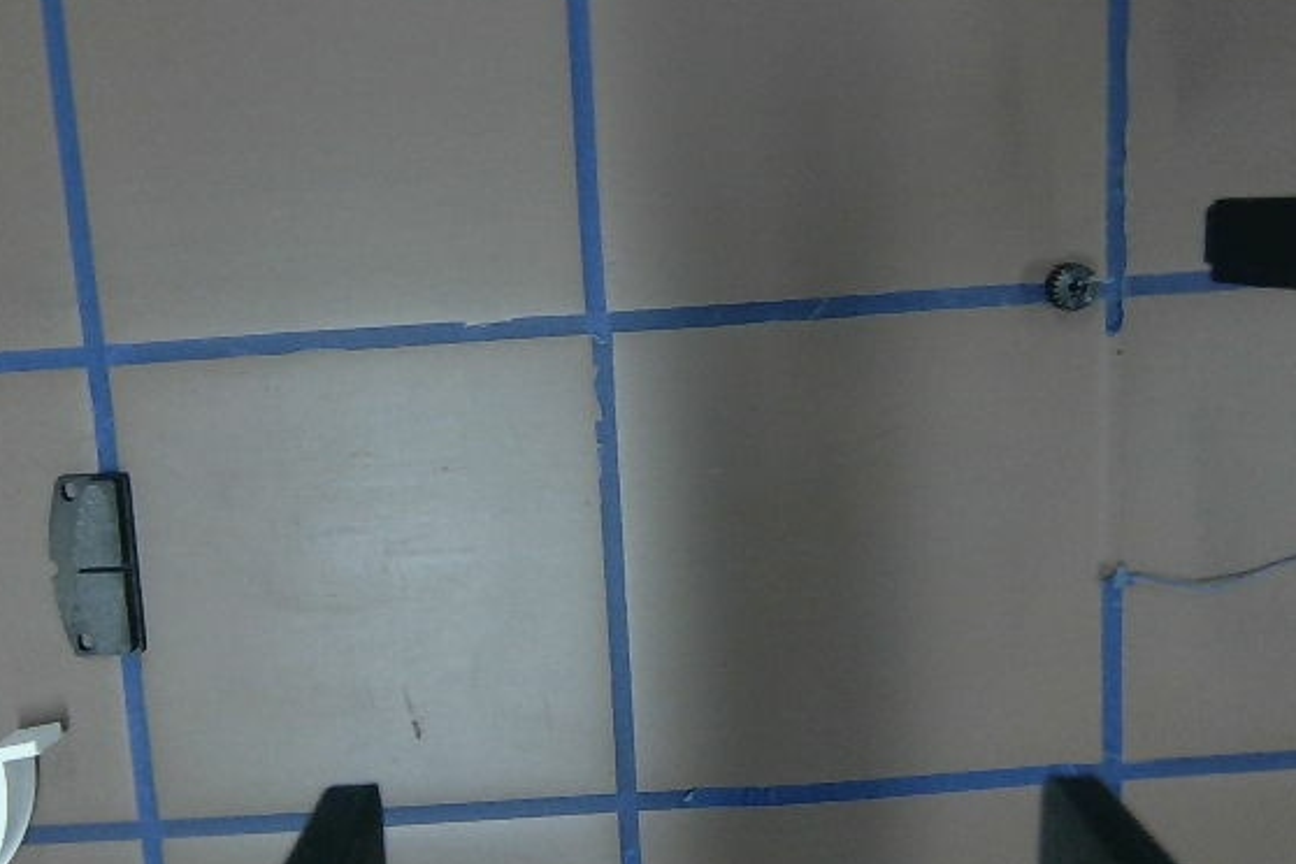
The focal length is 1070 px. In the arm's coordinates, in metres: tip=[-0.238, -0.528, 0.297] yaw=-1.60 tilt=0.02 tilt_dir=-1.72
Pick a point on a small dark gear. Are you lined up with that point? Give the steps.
Small dark gear: at (1071, 284)
Spot straight below the gripper: (640, 473)
Offset right in the picture ≈ 0.183 m
Offset up in the picture ≈ 0.078 m
Picture right, in the arm's axes = (cos(yaw), sin(yaw)) = (cos(-1.60), sin(-1.60)) = (-0.029, -1.000)
Picture up, in the arm's axes = (-sin(yaw), cos(yaw)) = (1.000, -0.029)
Move = offset right × picture right + offset up × picture up = 0.183 × (-0.029, -1.000) + 0.078 × (1.000, -0.029) = (0.073, -0.185) m
Goal = tip + move = (-0.238, -0.528) + (0.073, -0.185) = (-0.165, -0.713) m
Distance to move = √(0.073² + (-0.185)²) = 0.199 m
Lined up (within 0.02 m)? 0.199 ≥ 0.02, so no
